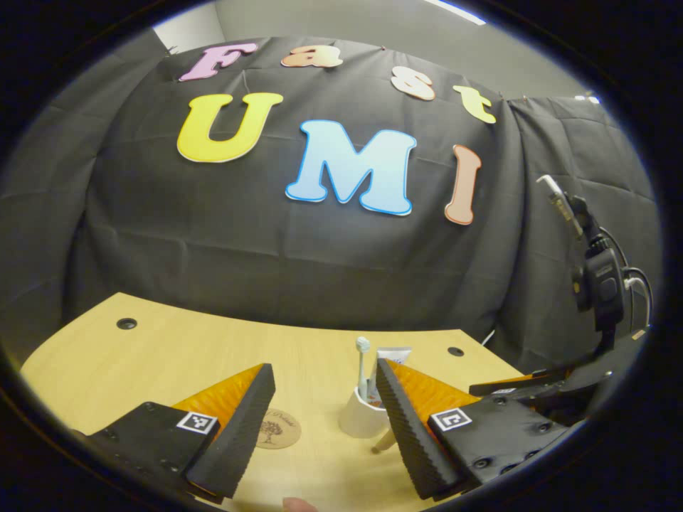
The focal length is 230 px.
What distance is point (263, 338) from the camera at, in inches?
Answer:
22.0 in
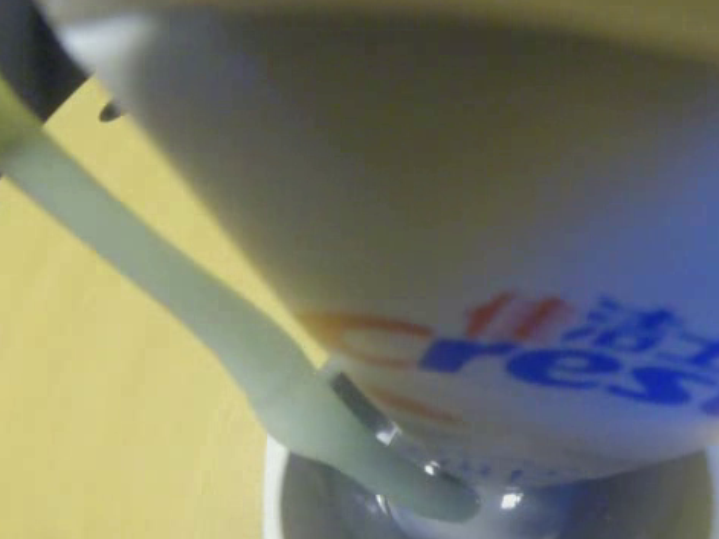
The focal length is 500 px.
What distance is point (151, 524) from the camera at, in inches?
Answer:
7.9 in
